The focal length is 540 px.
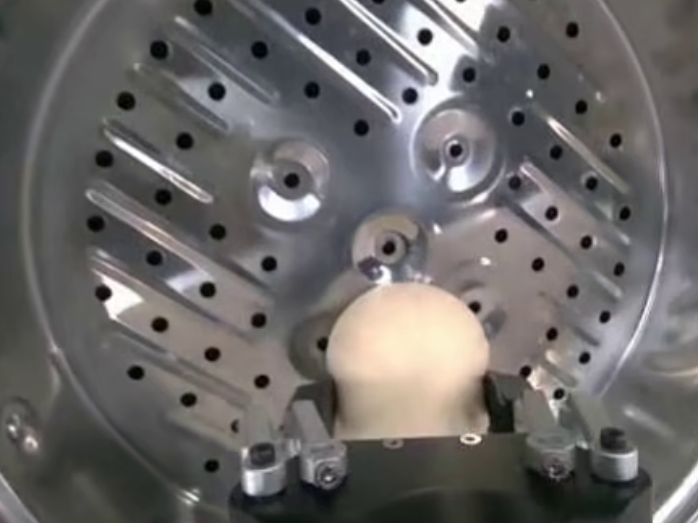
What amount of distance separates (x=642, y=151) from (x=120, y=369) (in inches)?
9.79

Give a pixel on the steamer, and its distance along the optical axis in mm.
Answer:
(188, 154), 215 mm

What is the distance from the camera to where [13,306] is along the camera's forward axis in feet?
0.63

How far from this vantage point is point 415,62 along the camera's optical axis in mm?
223

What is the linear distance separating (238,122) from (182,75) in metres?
0.03

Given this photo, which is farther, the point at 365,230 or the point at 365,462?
the point at 365,230

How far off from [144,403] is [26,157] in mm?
105

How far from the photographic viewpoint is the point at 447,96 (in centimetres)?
22.8

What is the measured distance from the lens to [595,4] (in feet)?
0.73

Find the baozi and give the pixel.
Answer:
(405,357)

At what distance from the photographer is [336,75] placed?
21.9 centimetres

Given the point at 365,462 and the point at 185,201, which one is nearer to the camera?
the point at 365,462

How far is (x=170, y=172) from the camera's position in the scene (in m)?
0.21

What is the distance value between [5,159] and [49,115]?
22 mm

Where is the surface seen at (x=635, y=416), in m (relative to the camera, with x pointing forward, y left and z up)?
(0.239, -0.134, -0.073)

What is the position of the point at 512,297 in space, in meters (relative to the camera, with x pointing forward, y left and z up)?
(0.250, -0.078, -0.017)

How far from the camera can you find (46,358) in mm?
204

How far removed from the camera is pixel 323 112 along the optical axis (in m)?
0.22
